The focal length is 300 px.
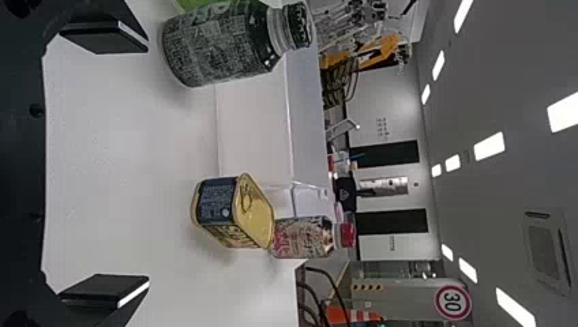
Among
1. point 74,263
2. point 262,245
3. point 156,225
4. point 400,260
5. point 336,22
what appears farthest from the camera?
point 400,260

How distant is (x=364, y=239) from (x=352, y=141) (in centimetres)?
291.1

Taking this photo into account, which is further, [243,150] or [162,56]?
[243,150]

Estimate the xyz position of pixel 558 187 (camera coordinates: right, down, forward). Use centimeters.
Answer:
(270.1, 25.8, 299.9)

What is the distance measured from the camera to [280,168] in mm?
332

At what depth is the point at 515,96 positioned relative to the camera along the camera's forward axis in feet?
12.072

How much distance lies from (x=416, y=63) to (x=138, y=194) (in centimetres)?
926.0

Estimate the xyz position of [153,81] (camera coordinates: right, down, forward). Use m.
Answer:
(-0.123, -0.071, 0.258)

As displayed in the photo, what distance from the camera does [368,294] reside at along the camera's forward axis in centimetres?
722.4

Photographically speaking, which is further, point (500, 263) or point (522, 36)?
point (500, 263)

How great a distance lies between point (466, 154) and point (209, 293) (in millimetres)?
6260

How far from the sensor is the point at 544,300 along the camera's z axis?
3387 millimetres

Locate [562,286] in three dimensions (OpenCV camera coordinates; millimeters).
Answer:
(2752, 1280, 3020)

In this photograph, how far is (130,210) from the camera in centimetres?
21.9

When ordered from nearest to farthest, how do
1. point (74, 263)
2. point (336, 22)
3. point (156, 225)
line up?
point (74, 263) < point (156, 225) < point (336, 22)

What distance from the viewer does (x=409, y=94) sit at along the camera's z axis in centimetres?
823.8

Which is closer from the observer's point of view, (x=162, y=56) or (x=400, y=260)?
(x=162, y=56)

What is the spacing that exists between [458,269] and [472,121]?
3.535 m

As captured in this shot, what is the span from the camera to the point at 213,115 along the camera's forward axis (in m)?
0.350

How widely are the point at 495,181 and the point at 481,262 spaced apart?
168.8 cm

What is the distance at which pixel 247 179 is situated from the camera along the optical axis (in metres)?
0.312

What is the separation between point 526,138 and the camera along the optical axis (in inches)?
138.14

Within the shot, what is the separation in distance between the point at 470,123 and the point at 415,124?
304.1 cm
